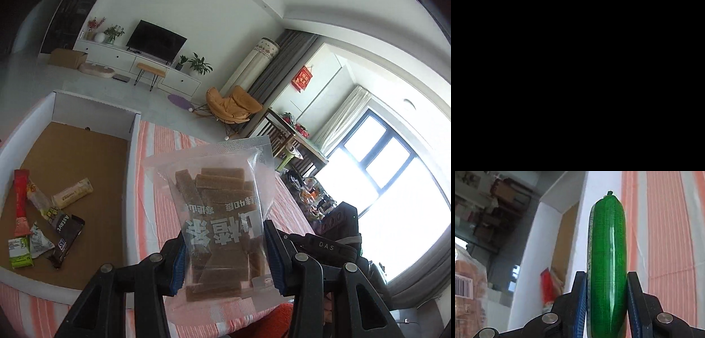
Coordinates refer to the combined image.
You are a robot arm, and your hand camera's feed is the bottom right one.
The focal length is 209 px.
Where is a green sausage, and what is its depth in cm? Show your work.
Position in the image: (608, 278)
Opposite edges: (587, 274), (627, 274)
Span in pixels = 627 - 587 = 40 px
Physical span ~ 2.0 cm
Depth = focal length * physical span / span in pixels = 209 * 2.0 / 40 = 10.4 cm
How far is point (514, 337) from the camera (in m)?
0.069
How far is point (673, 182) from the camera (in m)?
0.373
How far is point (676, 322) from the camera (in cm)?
7.2
